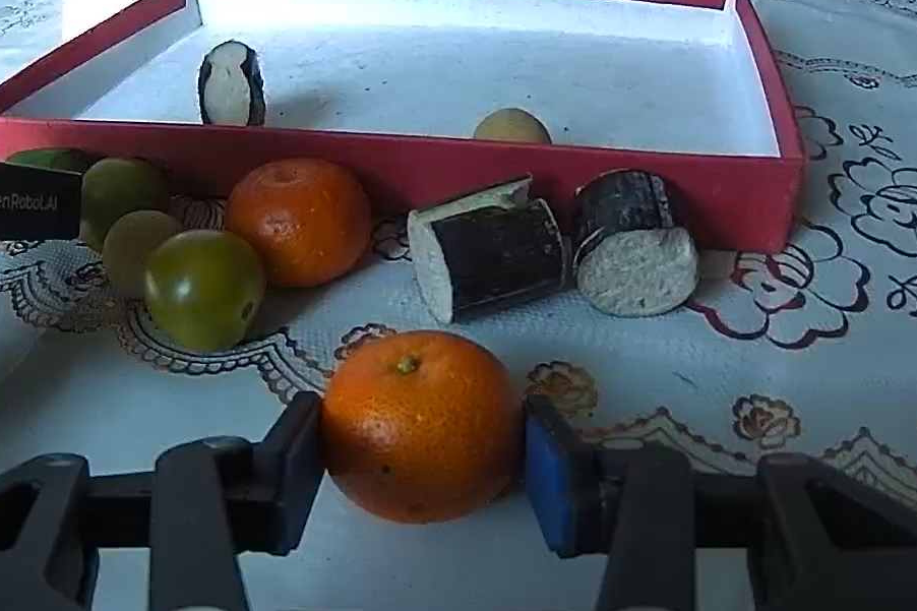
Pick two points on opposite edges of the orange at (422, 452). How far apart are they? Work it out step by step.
Physical size ≈ 3.4 cm
Endpoints: (422, 331), (422, 522)
Size in pixels = 522 − 331 = 191 px
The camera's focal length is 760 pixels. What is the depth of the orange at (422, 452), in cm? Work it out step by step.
Distance from the camera = focal length × physical size / size in pixels = 760 × 3.4 / 191 = 13.5 cm
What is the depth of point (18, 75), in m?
0.313
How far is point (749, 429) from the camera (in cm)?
16.6
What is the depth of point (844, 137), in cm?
27.6
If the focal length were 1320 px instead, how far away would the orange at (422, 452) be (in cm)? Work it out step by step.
Distance from the camera = focal length × physical size / size in pixels = 1320 × 3.4 / 191 = 23.5 cm
